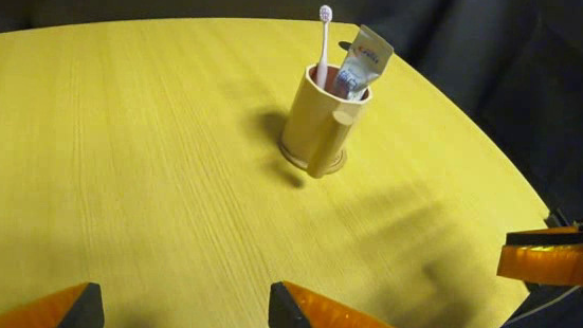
Give the pixel coordinates of a beige cup. <315, 117>
toothpaste tube visible? Yes
